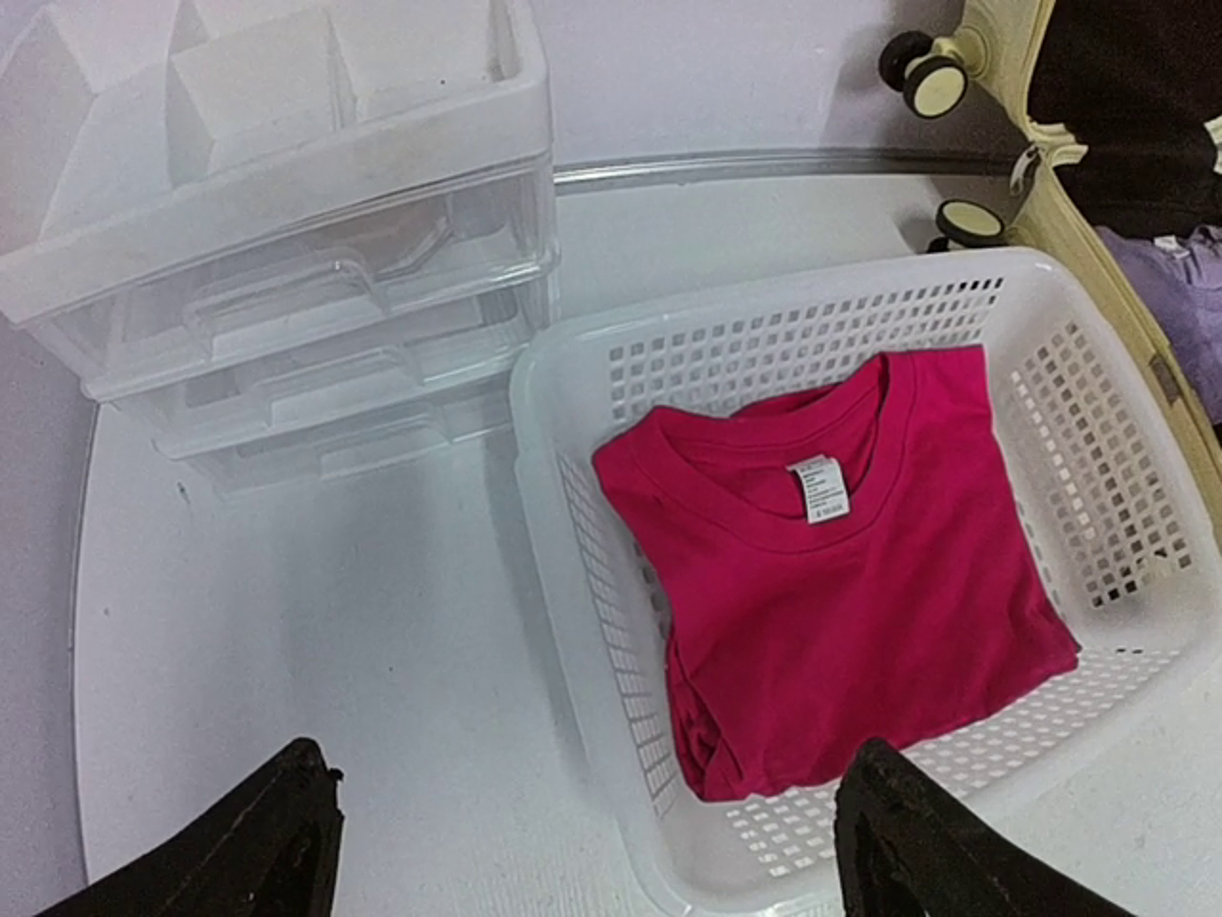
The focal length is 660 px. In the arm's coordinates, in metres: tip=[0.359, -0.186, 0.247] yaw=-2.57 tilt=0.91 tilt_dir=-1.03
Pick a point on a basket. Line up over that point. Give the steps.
Basket: at (1114, 514)
Where the gripper would land: (574, 763)
Error right in the picture ≈ 0.317 m
Error up in the picture ≈ 0.105 m
Picture right, in the arm's axes = (cos(yaw), sin(yaw)) = (cos(-2.57), sin(-2.57)) = (-0.841, -0.541)
Picture up, in the arm's axes = (-sin(yaw), cos(yaw)) = (0.541, -0.841)
Move = error right × picture right + error up × picture up = 0.317 × (-0.841, -0.541) + 0.105 × (0.541, -0.841) = (-0.210, -0.260) m
Goal = tip + move = (0.359, -0.186) + (-0.210, -0.260) = (0.149, -0.446) m
Length of the move = √((-0.210)² + (-0.260)²) = 0.334 m
Lined up before the move (within 0.02 m)? 0.334 ≥ 0.02, so no
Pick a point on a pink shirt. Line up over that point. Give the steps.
Pink shirt: at (898, 619)
Where the gripper would land: (574, 763)
Error right in the picture ≈ 0.168 m
Error up in the picture ≈ 0.063 m
Picture right, in the arm's axes = (cos(yaw), sin(yaw)) = (cos(-2.57), sin(-2.57)) = (-0.841, -0.541)
Picture up, in the arm's axes = (-sin(yaw), cos(yaw)) = (0.541, -0.841)
Move = error right × picture right + error up × picture up = 0.168 × (-0.841, -0.541) + 0.063 × (0.541, -0.841) = (-0.107, -0.144) m
Goal = tip + move = (0.359, -0.186) + (-0.107, -0.144) = (0.252, -0.330) m
Length of the move = √((-0.107)² + (-0.144)²) = 0.179 m
Lined up before the move (within 0.02 m)? 0.179 ≥ 0.02, so no
